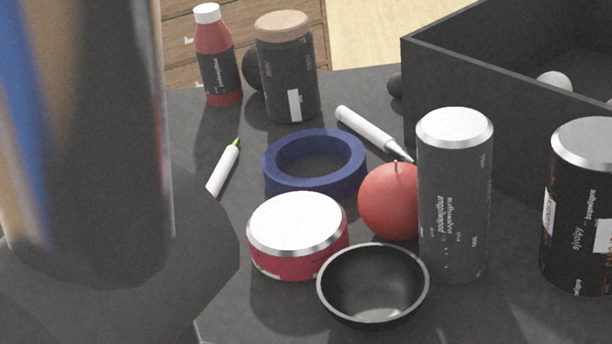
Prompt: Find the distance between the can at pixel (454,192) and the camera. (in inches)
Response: Close to 18.2in.

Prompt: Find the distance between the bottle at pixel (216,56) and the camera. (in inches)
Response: Close to 30.3in.

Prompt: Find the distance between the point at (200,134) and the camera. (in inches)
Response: Close to 29.8in.

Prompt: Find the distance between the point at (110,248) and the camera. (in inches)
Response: Close to 10.9in.

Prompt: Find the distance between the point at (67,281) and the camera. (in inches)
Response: Close to 11.2in.

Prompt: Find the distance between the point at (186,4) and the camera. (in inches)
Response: Close to 71.8in.

